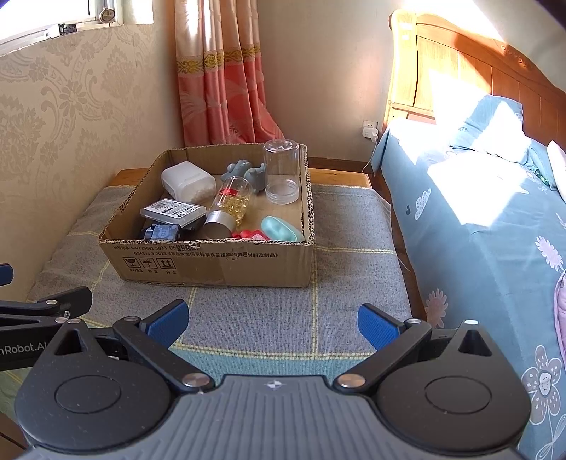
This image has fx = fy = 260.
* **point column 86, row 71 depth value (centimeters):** 34.6
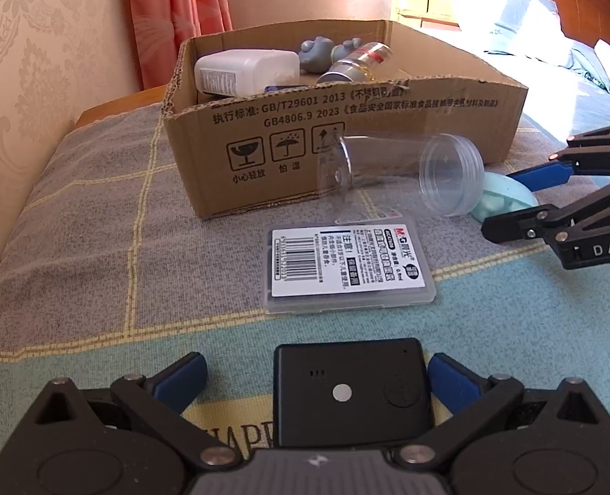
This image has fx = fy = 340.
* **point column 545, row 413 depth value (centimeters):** 6.1
